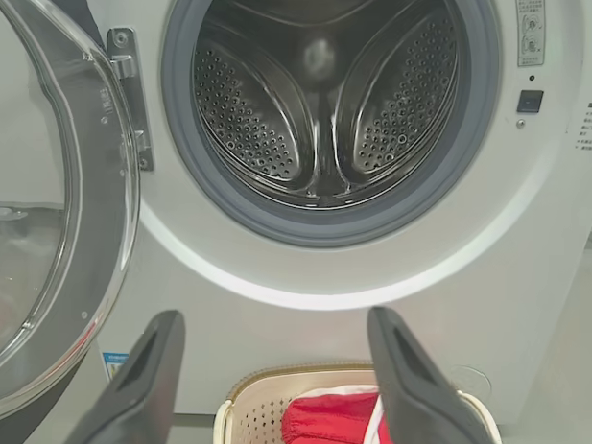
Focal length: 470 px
Depth of pixel <472, 109> from the viewer? Report lengths in cm.
=> 40.8 cm
what depth is pixel <505, 24> at
Report lengths in cm.
=> 38.3 cm
In the actual world, pixel <512, 128> is how far from pixel <428, 135>? Report lengths in cm.
=> 7.0 cm
How far off is pixel <58, 33> from whoever took this picture? Report lengths in cm.
=> 25.3 cm
Pixel <505, 24> is how far from pixel <248, 317>? Report lengths in cm.
=> 35.2 cm
Pixel <248, 317> further away than pixel <512, 128>? (yes/no)
=> Yes
Is pixel <226, 320> out past 90 cm from the camera? (yes/no)
=> No
Depth estimate for pixel <428, 135>, please. Report lengths in cm.
=> 44.7 cm
